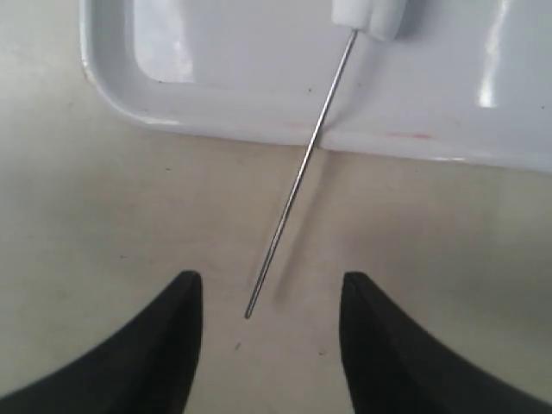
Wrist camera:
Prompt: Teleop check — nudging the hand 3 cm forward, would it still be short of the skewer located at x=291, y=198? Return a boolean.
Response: true

